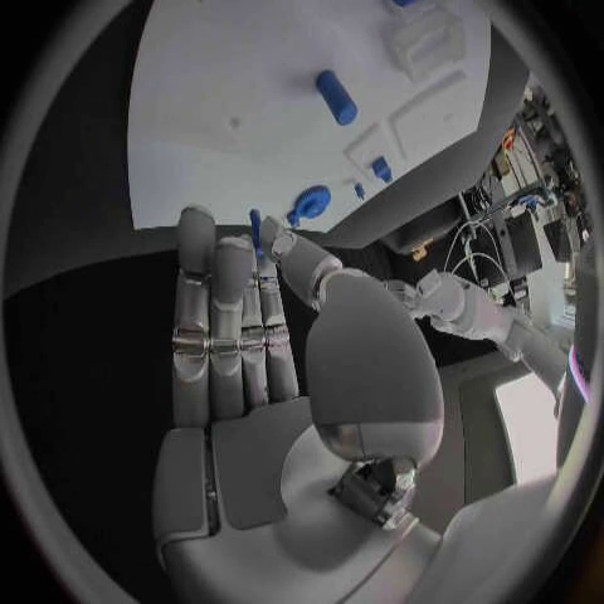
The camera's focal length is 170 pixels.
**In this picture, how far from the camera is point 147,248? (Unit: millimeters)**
It's 189 mm away.

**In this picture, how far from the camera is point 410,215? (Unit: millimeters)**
It's 534 mm away.

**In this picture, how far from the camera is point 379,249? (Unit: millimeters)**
It's 2277 mm away.

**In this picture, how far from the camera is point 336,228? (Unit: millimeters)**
It's 447 mm away.

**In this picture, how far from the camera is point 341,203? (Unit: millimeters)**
It's 305 mm away.

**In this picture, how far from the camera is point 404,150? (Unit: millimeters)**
It's 188 mm away.

